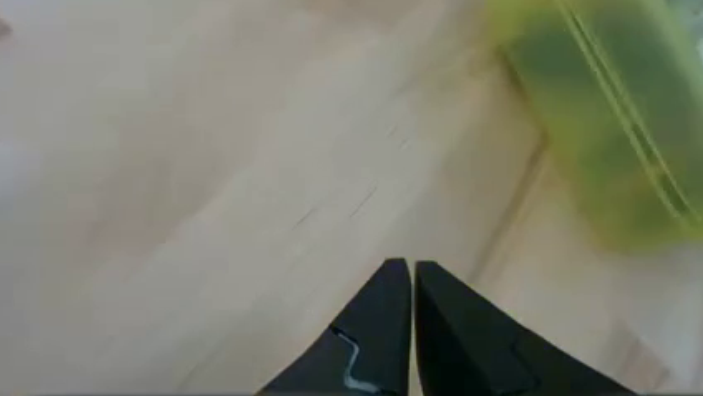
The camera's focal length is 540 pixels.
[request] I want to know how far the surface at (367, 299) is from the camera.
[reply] ~86 millimeters.
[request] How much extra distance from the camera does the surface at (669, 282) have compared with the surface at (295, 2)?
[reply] ~36 millimeters.
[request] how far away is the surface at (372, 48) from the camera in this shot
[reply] ~191 millimeters.
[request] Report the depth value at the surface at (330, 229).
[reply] ~158 millimeters.
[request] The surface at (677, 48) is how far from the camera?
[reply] ~168 millimeters.
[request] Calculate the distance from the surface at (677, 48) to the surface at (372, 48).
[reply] ~100 millimeters.
